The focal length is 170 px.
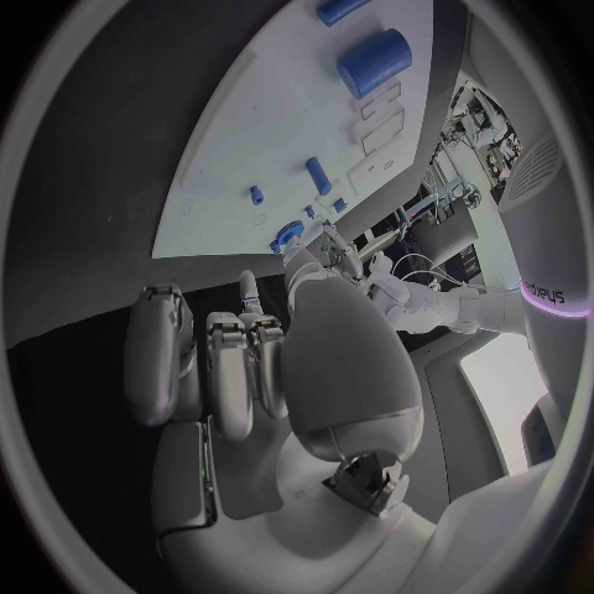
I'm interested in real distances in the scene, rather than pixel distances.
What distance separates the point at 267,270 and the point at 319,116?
1.293 feet

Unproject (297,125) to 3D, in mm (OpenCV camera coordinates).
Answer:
(5, -126, 123)

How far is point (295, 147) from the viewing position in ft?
0.475

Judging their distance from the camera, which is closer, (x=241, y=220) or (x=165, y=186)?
(x=165, y=186)

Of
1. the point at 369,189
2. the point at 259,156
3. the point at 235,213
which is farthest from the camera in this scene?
the point at 369,189

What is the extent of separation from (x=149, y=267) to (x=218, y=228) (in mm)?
118

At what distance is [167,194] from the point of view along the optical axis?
0.427ft

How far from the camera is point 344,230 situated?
545 millimetres

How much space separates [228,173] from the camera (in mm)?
132

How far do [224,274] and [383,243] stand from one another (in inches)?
66.12

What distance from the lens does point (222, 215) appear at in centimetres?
19.5

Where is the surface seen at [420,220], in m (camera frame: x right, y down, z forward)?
(1.216, -0.574, 1.249)

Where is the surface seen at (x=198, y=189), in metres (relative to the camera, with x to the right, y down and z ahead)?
(-0.086, -0.078, 0.127)

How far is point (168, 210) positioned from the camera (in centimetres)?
13.9

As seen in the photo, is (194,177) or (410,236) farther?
(410,236)

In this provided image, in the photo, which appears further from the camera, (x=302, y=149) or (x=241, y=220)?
(x=241, y=220)

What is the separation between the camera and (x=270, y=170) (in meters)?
0.156

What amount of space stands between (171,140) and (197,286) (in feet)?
0.920

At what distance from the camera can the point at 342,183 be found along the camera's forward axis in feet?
0.871

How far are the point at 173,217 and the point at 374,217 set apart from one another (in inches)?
25.19

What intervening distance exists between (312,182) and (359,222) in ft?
1.274

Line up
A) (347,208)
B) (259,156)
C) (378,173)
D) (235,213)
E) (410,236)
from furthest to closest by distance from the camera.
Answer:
(410,236)
(347,208)
(378,173)
(235,213)
(259,156)

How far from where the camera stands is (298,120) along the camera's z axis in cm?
11.9
